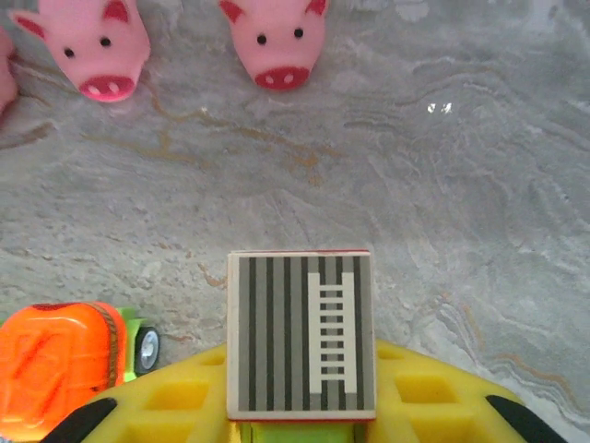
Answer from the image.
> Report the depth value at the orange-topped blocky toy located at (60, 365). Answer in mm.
Roughly 78 millimeters.
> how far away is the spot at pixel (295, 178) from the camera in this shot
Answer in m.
Maybe 0.120 meters.
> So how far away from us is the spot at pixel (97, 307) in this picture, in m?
Looks like 0.088 meters.
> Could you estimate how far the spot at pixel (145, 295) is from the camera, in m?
Depth: 0.115 meters.
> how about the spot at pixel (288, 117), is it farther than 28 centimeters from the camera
No
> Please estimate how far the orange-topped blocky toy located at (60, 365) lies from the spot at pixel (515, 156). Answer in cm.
About 14.0 centimeters, straight-line.
